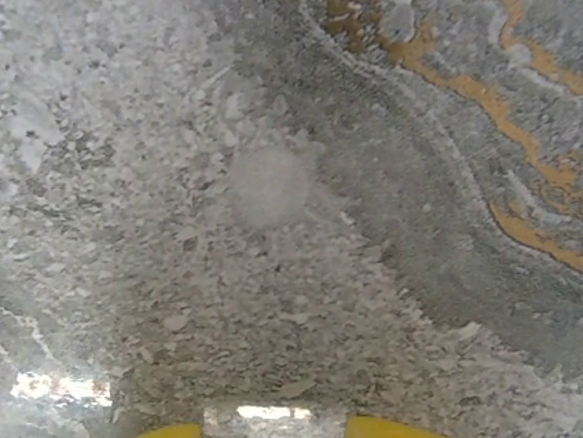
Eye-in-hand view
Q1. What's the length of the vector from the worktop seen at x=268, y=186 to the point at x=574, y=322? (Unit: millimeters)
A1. roughly 53 mm

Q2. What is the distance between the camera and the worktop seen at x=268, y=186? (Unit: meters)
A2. 0.080 m.

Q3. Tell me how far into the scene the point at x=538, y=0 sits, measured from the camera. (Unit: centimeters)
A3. 7.4 cm, roughly.

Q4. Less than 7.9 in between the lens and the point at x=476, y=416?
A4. Yes

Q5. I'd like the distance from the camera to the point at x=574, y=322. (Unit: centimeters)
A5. Approximately 8.6 cm.

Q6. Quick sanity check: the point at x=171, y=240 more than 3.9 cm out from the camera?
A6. Yes

